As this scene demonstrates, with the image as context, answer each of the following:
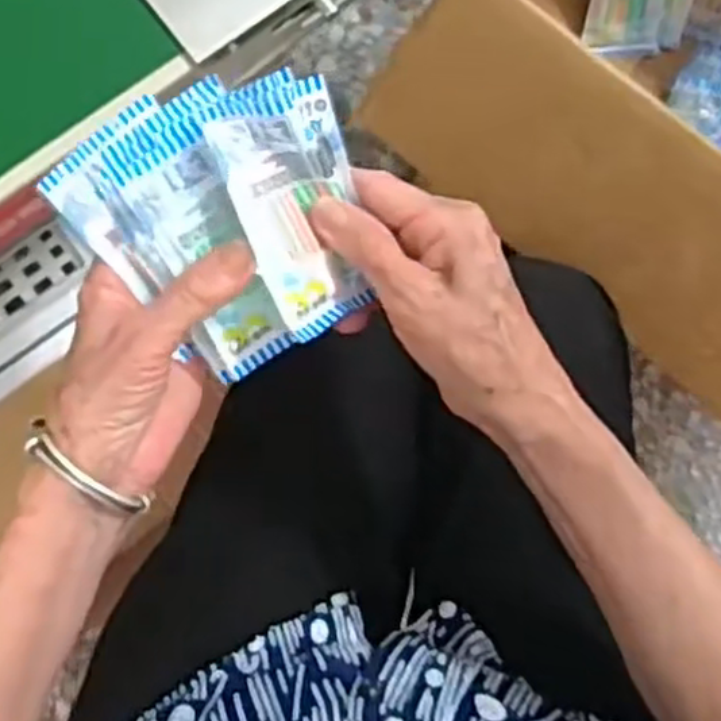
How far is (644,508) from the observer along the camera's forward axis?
383mm

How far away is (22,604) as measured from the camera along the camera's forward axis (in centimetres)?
37.5

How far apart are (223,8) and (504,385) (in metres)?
0.283

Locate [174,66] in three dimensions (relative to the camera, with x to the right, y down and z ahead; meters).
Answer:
(-0.103, -0.162, 0.494)

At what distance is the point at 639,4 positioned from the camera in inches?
30.90

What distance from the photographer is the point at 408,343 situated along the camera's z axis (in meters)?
0.381

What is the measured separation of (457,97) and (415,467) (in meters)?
0.221

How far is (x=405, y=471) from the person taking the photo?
0.539 meters

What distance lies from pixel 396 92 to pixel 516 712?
0.350 meters

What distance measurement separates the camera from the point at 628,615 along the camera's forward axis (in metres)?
0.400

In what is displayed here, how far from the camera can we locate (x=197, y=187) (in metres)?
0.382

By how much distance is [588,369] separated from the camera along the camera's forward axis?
1.801ft

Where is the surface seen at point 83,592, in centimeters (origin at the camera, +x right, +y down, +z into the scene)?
(-11.7, 9.5, 39.1)

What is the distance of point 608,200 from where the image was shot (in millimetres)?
564

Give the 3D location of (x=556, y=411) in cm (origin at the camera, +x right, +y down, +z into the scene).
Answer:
(7.3, 1.7, 37.4)
